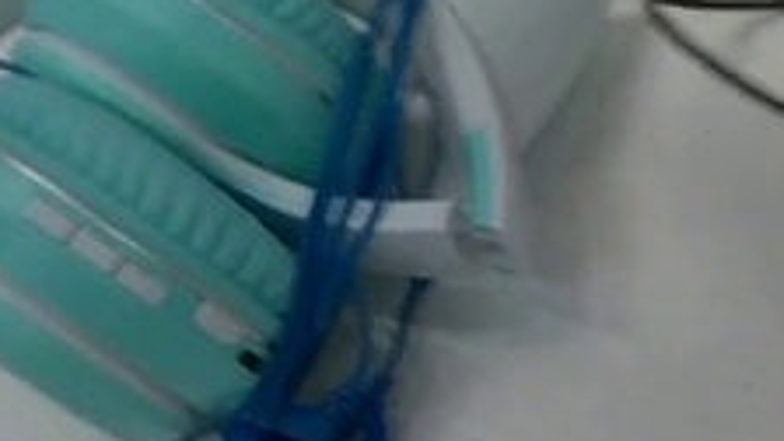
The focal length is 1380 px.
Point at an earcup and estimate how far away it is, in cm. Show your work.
Pixel: (103, 267)
Endpoints: (22, 373), (167, 150)
Span in pixels = sqrt((167 - 22)**2 + (373 - 150)**2) = 266 px
Physical span ~ 5.2 cm
Depth = focal length * physical span / span in pixels = 1380 * 5.2 / 266 = 27.0 cm
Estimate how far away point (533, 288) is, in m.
0.308
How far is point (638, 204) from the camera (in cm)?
30.9
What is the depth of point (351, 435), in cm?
29.5
